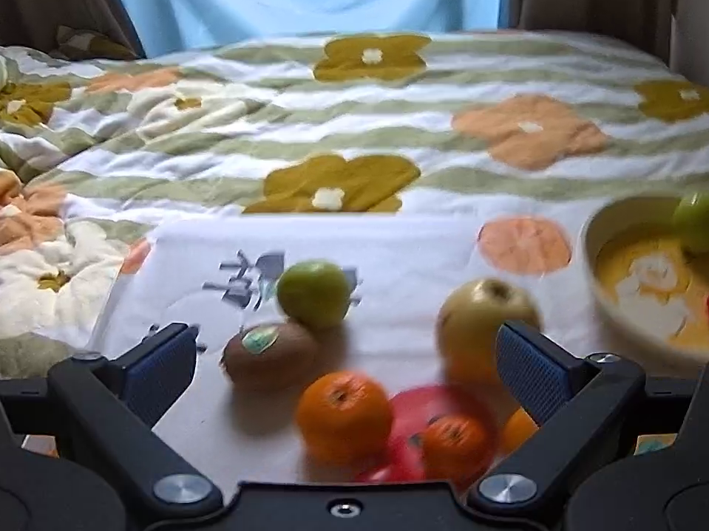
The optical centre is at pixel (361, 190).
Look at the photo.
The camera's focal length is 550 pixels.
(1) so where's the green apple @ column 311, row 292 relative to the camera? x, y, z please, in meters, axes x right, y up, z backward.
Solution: (-0.023, -0.059, -0.372)
